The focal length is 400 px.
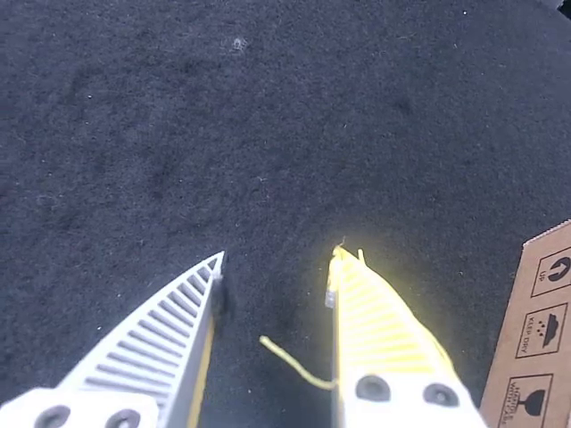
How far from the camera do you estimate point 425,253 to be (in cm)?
19.4

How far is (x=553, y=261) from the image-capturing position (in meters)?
0.179

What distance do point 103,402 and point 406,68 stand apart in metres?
0.238

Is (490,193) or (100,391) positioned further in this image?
(490,193)

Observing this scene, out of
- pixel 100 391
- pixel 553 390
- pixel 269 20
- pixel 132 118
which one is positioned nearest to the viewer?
pixel 100 391

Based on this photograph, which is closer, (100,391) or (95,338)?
(100,391)

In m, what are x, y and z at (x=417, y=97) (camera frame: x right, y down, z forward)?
(0.083, -0.065, 0.237)

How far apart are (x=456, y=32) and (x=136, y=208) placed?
0.779 feet

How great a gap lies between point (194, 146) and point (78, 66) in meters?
0.070

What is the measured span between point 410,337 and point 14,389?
13.2 cm

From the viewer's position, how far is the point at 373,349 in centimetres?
9.3

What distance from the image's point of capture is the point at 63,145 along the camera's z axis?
0.588 feet

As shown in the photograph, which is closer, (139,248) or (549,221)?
(139,248)

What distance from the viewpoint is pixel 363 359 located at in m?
0.090

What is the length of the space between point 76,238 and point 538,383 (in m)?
0.184

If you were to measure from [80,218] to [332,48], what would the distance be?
0.548 feet

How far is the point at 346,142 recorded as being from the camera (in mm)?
212

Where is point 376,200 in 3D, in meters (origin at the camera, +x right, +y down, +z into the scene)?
(0.050, -0.005, 0.201)

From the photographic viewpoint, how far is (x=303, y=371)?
0.161 m

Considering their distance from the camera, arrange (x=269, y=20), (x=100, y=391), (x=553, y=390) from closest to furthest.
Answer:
(x=100, y=391) → (x=553, y=390) → (x=269, y=20)

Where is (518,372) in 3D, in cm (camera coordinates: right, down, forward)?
(9.7, 6.5, 16.2)

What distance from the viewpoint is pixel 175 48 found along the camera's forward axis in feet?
0.709

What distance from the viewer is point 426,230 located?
0.200 m
